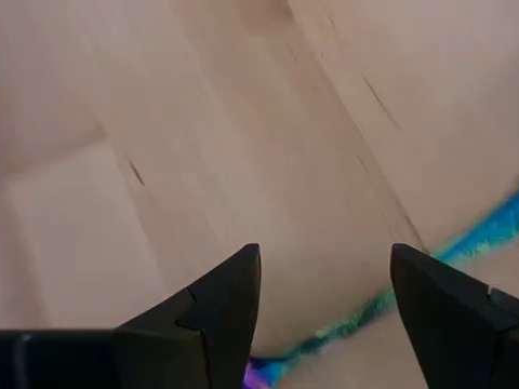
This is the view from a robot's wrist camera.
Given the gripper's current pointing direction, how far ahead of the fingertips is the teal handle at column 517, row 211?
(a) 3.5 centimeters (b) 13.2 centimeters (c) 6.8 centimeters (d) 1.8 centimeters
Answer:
a
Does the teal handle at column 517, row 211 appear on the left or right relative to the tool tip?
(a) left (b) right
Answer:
b
